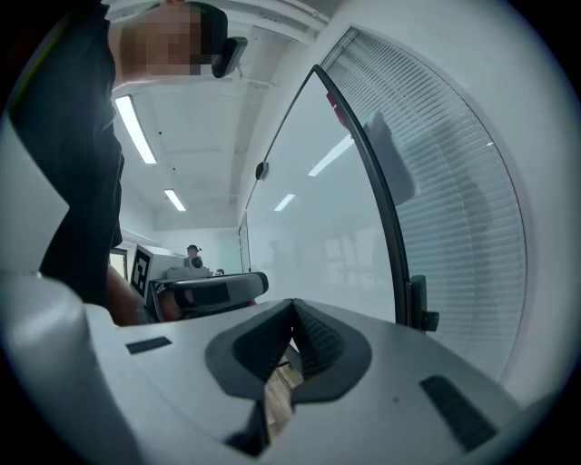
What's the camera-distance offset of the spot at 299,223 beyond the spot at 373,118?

22.3 cm

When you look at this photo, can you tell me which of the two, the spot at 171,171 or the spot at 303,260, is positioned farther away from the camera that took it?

the spot at 171,171

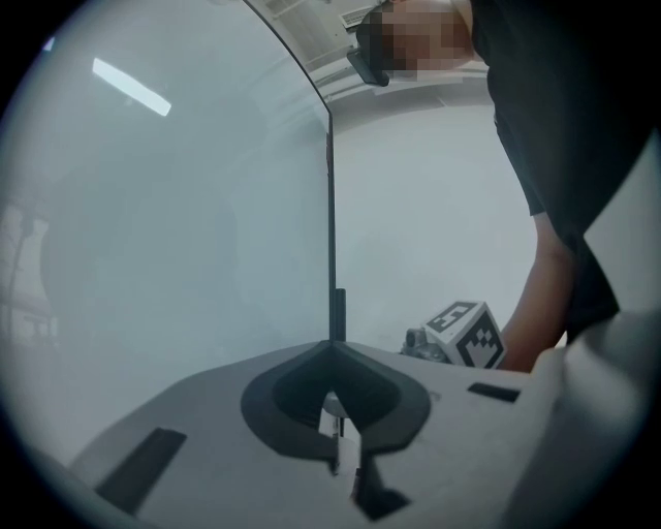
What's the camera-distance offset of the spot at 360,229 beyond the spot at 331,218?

53.5 cm

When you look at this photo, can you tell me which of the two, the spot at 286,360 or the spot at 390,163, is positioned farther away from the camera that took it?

the spot at 390,163

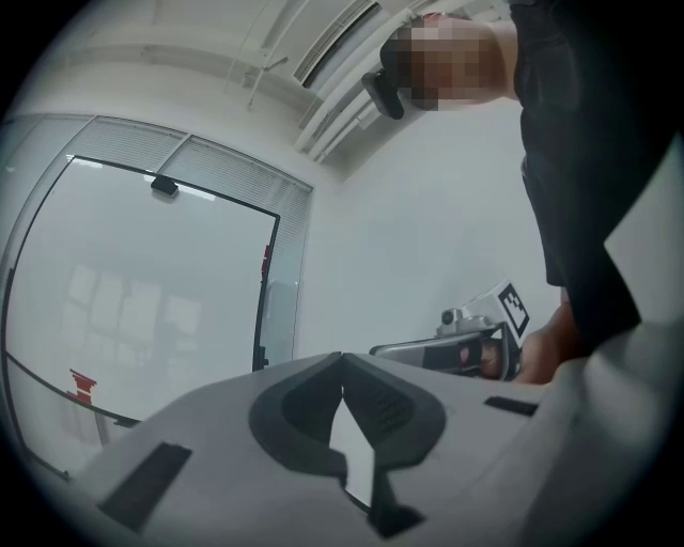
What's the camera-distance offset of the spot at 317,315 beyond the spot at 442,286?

40.2 cm

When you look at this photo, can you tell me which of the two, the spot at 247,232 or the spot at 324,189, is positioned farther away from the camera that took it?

the spot at 324,189

